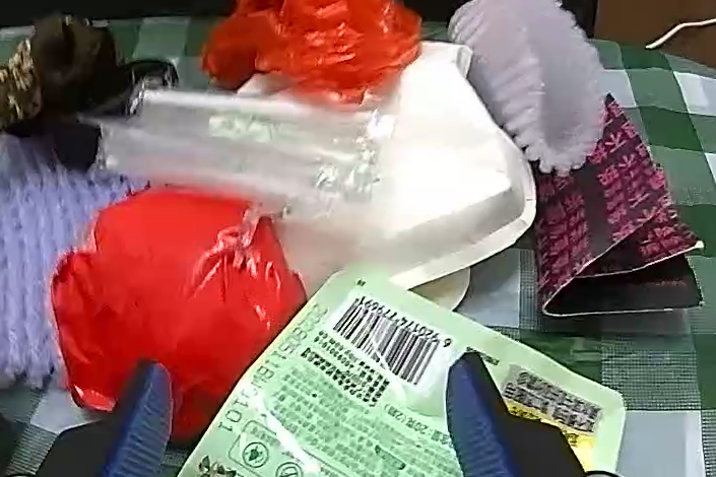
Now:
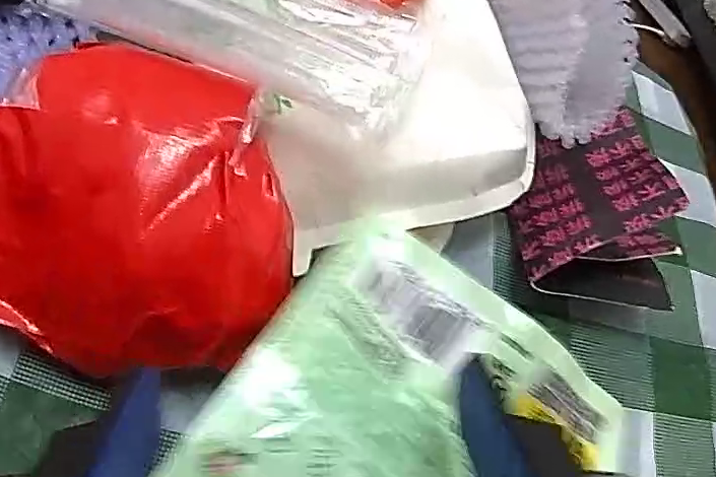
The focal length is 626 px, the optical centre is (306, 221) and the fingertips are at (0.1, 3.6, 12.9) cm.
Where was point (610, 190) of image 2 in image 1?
[611, 204]
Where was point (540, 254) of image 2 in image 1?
[549, 281]
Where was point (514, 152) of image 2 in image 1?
[500, 196]
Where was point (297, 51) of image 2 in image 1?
[282, 163]
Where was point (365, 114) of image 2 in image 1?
[346, 200]
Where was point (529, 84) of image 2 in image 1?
[514, 129]
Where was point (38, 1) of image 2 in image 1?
[99, 166]
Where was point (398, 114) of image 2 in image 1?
[379, 192]
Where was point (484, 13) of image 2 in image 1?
[457, 79]
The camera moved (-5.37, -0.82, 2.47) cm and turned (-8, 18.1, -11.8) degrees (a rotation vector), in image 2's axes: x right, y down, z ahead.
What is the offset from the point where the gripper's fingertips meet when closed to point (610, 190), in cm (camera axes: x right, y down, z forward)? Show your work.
Same point in image 1: (611, 204)
Lens distortion: large, but it mostly cancels out here
With the camera's turn undone = (611, 204) rotated by (8, -18.1, 11.8) degrees = (401, 160)
Parallax in x = 401 - 610 = -209 px
Pixels from centre = 401 - 306 = 95 px
Depth = (focal length · move right - pixels from centre · move ahead) / parallax = (626 · (-5.37) - 95 · 2.47) / (-209) = (-3361.62 - 234.65) / (-209) = -3596.27 / (-209) = 17.2 cm
Right of the camera ≈ 9.1 cm
Down from the camera ≈ -0.9 cm
From the fingertips = (right, down, depth) - fingertips = (9.1, -0.9, 17.2) - (0.1, 3.6, 12.9) = (9.0, -4.5, 4.3) cm
Would the fingertips close on that exact spot? no
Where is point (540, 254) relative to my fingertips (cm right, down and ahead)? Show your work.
Same point in image 1: (549, 281)
Lens distortion: small
With the camera's turn undone = (549, 281) rotated by (8, -18.1, 11.8) degrees = (333, 218)
Parallax in x = 333 - 540 = -207 px
Pixels from centre = 333 - 306 = 27 px
Depth = (focal length · move right - pixels from centre · move ahead) / parallax = (626 · (-5.37) - 27 · 2.47) / (-207) = (-3361.62 - 66.69) / (-207) = -3428.31 / (-207) = 16.6 cm
Right of the camera ≈ 6.5 cm
Down from the camera ≈ 0.9 cm
From the fingertips = (right, down, depth) - fingertips = (6.5, 0.9, 16.6) - (0.1, 3.6, 12.9) = (6.4, -2.7, 3.7) cm
Would the fingertips close on that exact spot? no
